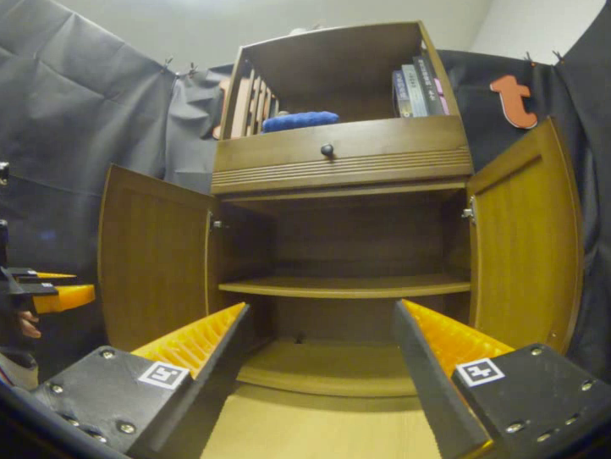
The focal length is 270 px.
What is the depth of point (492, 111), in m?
0.888
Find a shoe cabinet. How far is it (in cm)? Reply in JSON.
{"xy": [339, 162], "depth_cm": 53.6}
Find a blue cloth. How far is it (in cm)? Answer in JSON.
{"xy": [299, 120], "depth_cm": 61.2}
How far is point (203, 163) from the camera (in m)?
1.013
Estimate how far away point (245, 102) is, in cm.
84.1
